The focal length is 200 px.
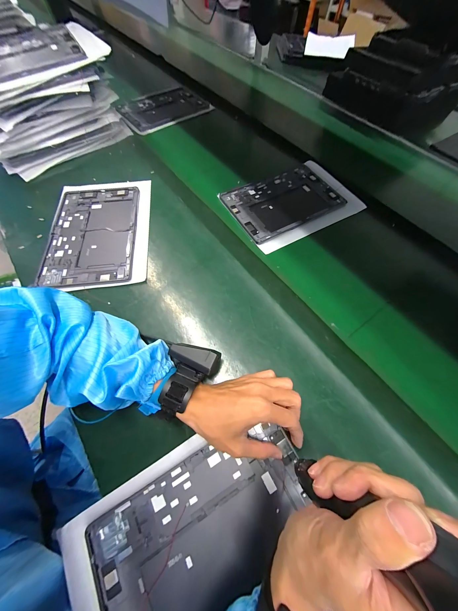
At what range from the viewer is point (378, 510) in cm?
10.9

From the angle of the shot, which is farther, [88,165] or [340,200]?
[88,165]

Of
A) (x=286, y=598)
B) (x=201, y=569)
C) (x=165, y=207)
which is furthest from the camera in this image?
(x=165, y=207)

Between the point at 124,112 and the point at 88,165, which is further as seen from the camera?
the point at 124,112

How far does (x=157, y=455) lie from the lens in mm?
263

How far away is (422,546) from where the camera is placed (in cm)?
9.5

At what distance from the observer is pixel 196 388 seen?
0.852ft

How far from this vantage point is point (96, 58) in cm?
43.5

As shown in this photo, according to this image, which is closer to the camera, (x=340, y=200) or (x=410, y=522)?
(x=410, y=522)

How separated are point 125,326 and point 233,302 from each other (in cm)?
17.5

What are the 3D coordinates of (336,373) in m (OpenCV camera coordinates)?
(0.162, 0.102, 0.300)

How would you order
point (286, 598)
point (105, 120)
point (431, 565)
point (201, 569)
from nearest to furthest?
point (431, 565) → point (286, 598) → point (201, 569) → point (105, 120)

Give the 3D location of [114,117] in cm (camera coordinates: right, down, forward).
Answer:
(-29.3, -48.0, 51.1)

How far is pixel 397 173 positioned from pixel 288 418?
802mm

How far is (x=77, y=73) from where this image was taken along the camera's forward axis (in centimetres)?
42.8

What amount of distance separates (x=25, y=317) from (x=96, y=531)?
262 millimetres

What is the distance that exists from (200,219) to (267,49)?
3.200ft

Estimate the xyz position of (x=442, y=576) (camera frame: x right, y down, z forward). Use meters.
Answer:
(0.094, 0.119, 0.088)

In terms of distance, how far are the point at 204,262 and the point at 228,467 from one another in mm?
317

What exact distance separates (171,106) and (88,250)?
24.35 inches

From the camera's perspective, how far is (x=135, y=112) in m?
0.65

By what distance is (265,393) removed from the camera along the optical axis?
0.784 ft

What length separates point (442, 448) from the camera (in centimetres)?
26.2
